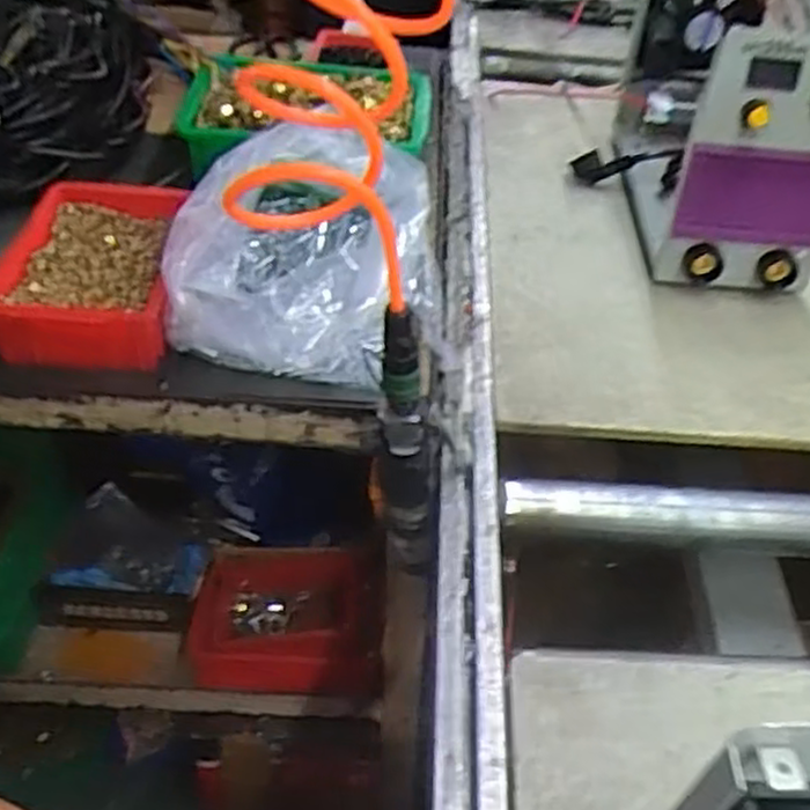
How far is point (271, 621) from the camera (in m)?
0.92
